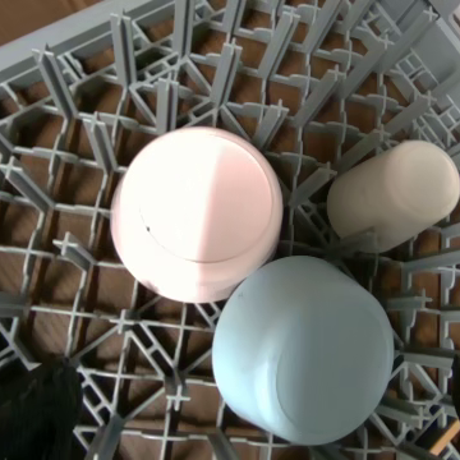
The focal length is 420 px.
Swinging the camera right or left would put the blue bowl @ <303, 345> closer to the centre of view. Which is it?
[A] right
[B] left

[A] right

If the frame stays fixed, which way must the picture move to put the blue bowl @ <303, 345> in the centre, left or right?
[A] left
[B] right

[A] left

